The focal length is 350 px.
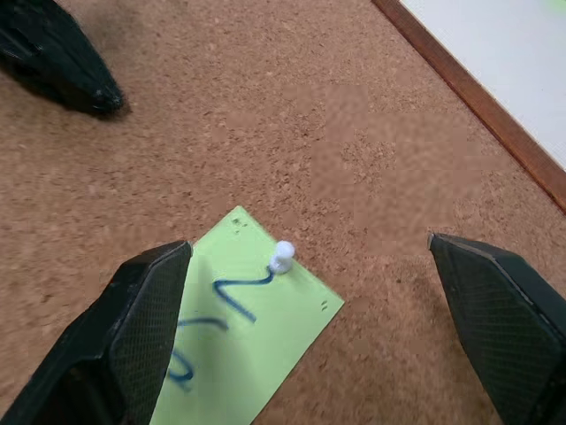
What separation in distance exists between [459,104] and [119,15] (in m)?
0.191

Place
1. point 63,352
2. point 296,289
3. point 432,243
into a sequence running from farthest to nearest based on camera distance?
1. point 296,289
2. point 432,243
3. point 63,352

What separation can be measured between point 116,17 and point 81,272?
0.145 m

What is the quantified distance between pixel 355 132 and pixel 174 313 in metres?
0.120

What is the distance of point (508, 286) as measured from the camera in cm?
6.9

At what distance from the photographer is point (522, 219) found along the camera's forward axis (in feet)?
0.513

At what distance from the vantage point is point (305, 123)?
0.166 m

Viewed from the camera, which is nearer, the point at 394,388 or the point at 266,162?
the point at 394,388

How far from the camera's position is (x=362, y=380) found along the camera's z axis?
0.114 meters

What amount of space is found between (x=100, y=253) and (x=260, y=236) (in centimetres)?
5.7

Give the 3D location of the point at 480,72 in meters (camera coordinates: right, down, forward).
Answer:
(0.120, -0.085, 0.207)

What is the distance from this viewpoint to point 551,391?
6.1 centimetres

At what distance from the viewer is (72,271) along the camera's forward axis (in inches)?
4.64

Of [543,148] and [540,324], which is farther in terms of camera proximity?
[543,148]

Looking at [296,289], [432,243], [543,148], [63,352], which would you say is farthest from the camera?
[543,148]

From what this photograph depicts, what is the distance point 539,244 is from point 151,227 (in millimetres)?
162

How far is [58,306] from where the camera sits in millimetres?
112

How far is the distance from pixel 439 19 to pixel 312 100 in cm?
12.9

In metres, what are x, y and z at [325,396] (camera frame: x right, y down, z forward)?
(0.015, 0.058, 0.111)

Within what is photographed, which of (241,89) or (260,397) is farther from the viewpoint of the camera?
(241,89)

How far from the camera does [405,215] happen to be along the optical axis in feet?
0.487

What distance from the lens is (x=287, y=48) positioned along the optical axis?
192 mm

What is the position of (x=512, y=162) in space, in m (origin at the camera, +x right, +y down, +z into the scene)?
(0.117, -0.026, 0.174)
